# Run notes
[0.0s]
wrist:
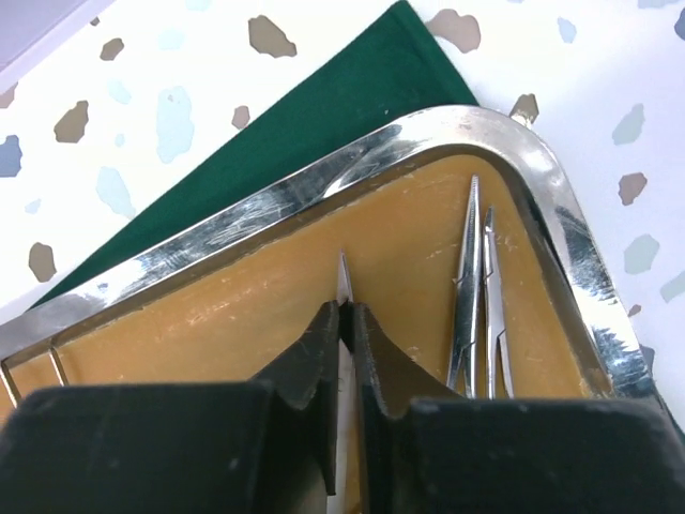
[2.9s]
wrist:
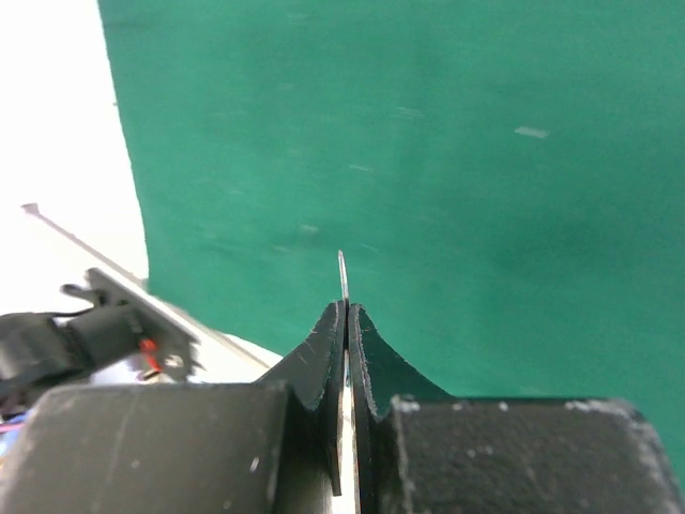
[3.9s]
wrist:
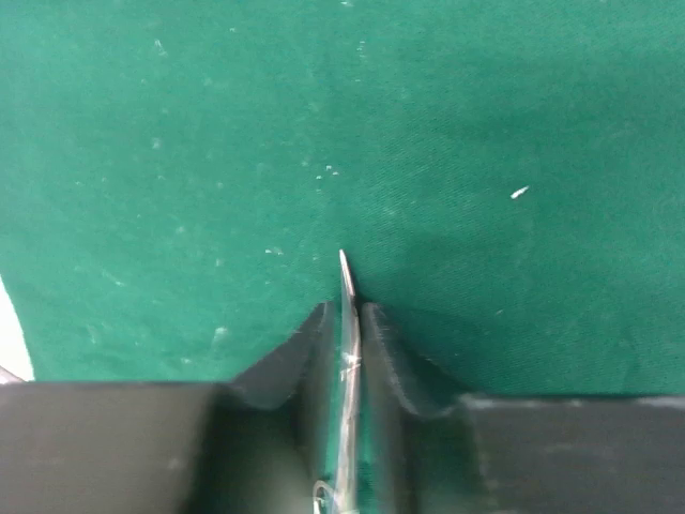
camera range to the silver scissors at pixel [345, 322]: 14.9 cm
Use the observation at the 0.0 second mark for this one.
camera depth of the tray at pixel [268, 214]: 14.2 cm
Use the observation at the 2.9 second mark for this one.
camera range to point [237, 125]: 28.0 cm
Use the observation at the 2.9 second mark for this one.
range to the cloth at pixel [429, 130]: 20.0 cm
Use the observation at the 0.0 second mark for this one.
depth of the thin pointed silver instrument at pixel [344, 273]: 14.8 cm
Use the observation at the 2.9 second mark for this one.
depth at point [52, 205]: 54.1 cm
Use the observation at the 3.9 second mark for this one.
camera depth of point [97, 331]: 25.0 cm
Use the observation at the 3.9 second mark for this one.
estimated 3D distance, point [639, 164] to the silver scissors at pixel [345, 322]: 9.7 cm
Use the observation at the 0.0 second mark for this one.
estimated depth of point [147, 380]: 16.3 cm
